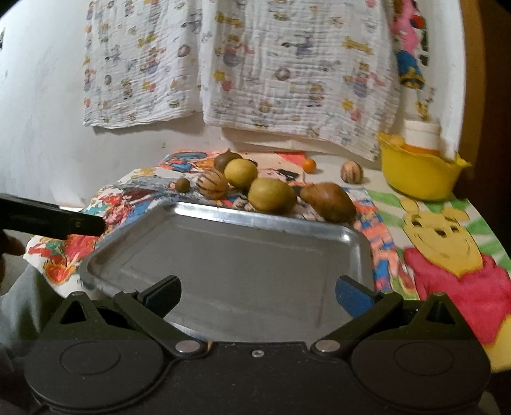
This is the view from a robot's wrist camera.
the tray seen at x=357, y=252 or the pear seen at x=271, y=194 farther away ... pear
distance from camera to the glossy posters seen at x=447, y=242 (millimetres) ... 280
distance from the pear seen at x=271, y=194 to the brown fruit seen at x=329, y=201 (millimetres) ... 81
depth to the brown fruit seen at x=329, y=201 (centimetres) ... 32.0
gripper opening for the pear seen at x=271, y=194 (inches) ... 2.8
